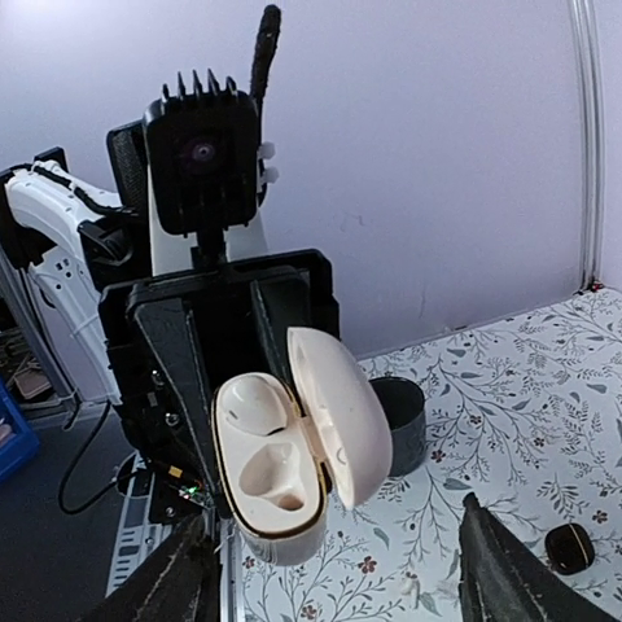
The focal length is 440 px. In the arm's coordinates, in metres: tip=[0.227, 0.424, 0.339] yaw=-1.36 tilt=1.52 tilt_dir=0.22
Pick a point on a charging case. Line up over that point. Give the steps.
Charging case: at (275, 469)
Spot straight below the gripper: (336, 534)
Offset right in the image: about -0.012 m
Offset up in the image: about 0.012 m
Image right, in the arm's axes = (cos(yaw), sin(yaw)) = (cos(-1.36), sin(-1.36)) = (0.209, -0.978)
Image up, in the arm's axes = (-sin(yaw), cos(yaw)) = (0.978, 0.209)
Move = offset right * image right + offset up * image up = -0.012 * (0.209, -0.978) + 0.012 * (0.978, 0.209) = (0.009, 0.014) m
Goal = tip + move = (0.227, 0.424) + (0.009, 0.014) = (0.236, 0.438) m
Length of the move = sqrt(0.009^2 + 0.014^2) = 0.017 m
Lined up before moving (within 0.02 m)? 0.017 < 0.02, so yes
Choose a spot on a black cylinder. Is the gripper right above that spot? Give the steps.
Black cylinder: at (399, 394)
Spot straight below the gripper: (336, 534)
Offset right in the image: about 0.032 m
Offset up in the image: about 0.341 m
Image right, in the arm's axes = (cos(yaw), sin(yaw)) = (cos(-1.36), sin(-1.36)) = (0.209, -0.978)
Image up, in the arm's axes = (-sin(yaw), cos(yaw)) = (0.978, 0.209)
Move = offset right * image right + offset up * image up = 0.032 * (0.209, -0.978) + 0.341 * (0.978, 0.209) = (0.340, 0.040) m
Goal = tip + move = (0.227, 0.424) + (0.340, 0.040) = (0.567, 0.464) m
Length of the move = sqrt(0.340^2 + 0.040^2) = 0.342 m
Lined up (within 0.02 m)? 0.342 >= 0.02, so no
